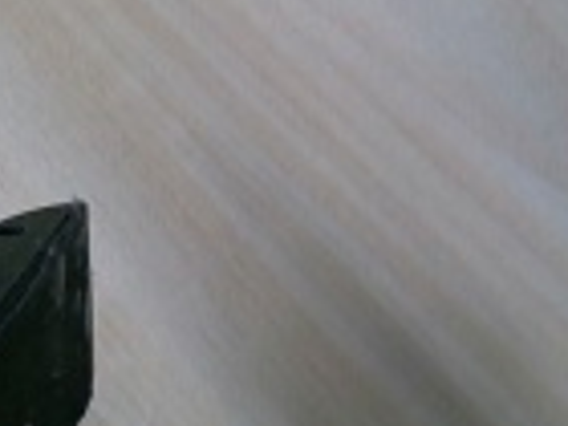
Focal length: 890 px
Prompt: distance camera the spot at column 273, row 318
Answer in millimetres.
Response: 144 millimetres.

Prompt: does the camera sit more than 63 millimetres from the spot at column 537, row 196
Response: Yep.

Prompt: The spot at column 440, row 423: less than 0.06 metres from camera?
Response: Nope.

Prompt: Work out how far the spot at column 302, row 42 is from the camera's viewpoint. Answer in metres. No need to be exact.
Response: 0.15 metres.

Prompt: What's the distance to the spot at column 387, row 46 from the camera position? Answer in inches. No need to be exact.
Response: 6 inches.

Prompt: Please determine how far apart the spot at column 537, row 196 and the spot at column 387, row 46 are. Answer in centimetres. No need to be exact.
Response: 4 centimetres.

